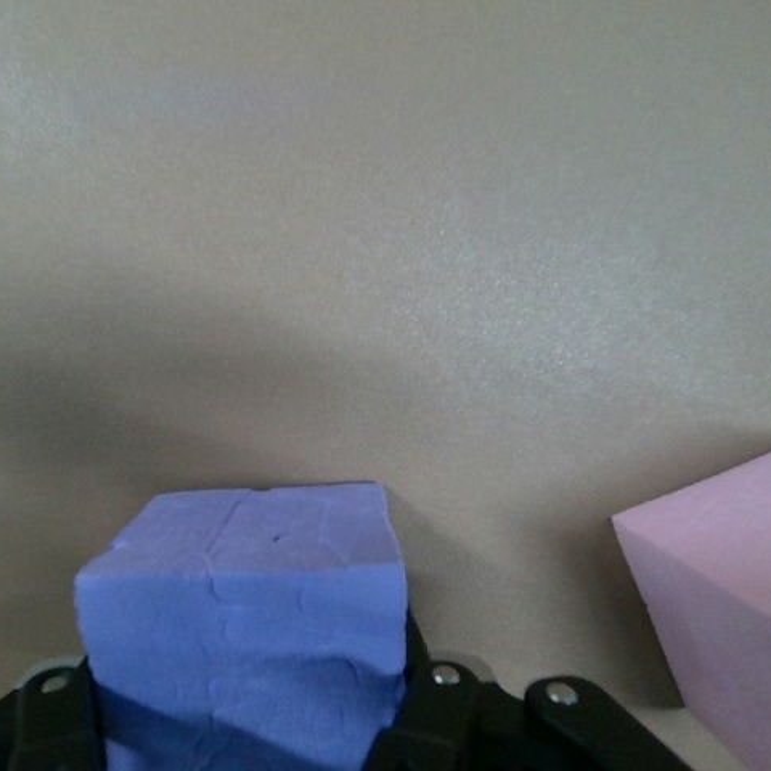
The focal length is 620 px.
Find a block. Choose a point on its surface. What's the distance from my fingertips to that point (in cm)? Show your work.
Where the fingertips would meet: pixel (268, 614), depth ≈ 16.4 cm
Block: pixel (243, 611), depth ≈ 10.8 cm
Forward = object depth − fingertip depth = 10.8 − 16.4 = -5.6 cm
Right of the fingertips ≈ -0.1 cm
Down from the fingertips ≈ -2.1 cm
Distance = √(forward² + right² + down²) = √((-5.6)² + (-0.1)² + (-2.1)²) = 6.0 cm
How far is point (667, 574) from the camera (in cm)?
14.0
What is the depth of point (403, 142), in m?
0.156
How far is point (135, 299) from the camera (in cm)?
16.2
